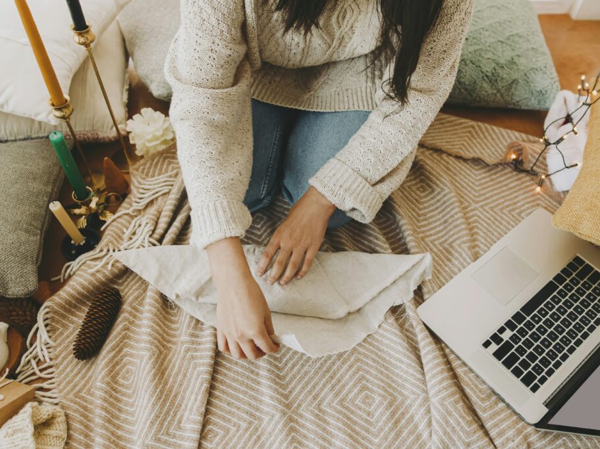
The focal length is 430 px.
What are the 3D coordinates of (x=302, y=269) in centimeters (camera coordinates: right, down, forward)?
(0, 8, 79)

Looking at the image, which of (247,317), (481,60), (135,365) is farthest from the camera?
(481,60)

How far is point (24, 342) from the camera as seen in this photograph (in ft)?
2.64

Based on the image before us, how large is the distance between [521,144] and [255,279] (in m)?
0.79

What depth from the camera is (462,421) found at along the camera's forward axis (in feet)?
2.32

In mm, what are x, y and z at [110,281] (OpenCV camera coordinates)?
(-382, 115, 861)

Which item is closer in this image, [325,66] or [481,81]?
[325,66]

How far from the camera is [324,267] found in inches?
32.9

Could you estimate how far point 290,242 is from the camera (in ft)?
2.57

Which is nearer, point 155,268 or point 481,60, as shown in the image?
point 155,268

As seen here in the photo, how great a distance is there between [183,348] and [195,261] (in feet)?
0.52

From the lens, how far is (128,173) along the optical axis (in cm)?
107

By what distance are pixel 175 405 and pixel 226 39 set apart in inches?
24.3

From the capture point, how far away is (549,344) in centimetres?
74

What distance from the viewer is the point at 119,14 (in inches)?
45.4

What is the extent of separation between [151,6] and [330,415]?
109cm

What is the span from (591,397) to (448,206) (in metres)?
0.48

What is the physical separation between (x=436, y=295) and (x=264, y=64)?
0.58 m

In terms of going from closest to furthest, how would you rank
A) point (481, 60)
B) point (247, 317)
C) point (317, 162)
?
point (247, 317) < point (317, 162) < point (481, 60)

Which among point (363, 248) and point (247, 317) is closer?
point (247, 317)

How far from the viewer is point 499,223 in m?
0.98

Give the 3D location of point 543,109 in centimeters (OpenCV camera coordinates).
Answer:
(67, -32, 118)

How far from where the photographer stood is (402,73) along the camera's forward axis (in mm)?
756
